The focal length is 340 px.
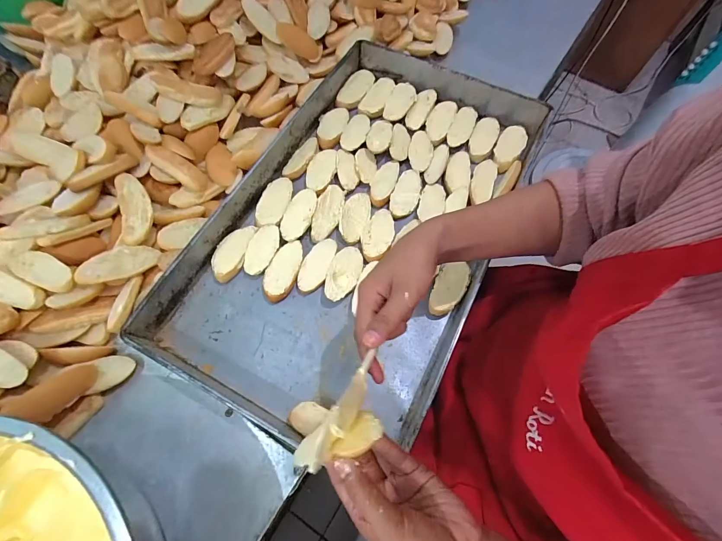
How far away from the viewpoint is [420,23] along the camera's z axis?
0.691 meters

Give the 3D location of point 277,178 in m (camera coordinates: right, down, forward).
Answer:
(-0.136, -0.150, 0.562)

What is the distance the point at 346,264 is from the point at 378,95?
34.1 centimetres

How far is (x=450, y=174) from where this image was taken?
0.558m

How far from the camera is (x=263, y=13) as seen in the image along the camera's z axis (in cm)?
66.2

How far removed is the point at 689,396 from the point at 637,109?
183.3cm

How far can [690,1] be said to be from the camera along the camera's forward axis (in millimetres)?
1224

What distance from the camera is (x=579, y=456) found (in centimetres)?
24.6

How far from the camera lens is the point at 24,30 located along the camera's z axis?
0.637 metres

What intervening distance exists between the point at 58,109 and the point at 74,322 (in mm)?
372

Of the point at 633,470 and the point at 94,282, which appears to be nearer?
the point at 633,470

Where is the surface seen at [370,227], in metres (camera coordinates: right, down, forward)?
(0.015, -0.066, 0.525)

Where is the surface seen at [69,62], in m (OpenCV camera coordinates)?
(-0.505, -0.362, 0.598)

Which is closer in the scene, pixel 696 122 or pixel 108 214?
pixel 696 122

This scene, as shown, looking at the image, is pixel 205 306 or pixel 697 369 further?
pixel 205 306

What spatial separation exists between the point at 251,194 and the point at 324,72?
307 millimetres

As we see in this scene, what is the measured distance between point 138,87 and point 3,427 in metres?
0.519

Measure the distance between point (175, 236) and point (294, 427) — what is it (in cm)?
32.2

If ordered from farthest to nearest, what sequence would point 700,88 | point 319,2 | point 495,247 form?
point 700,88 → point 319,2 → point 495,247

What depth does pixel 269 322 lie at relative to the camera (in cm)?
48.4

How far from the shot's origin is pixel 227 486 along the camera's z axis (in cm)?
40.7

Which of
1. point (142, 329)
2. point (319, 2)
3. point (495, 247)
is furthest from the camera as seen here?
point (319, 2)

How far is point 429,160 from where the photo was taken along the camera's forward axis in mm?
586
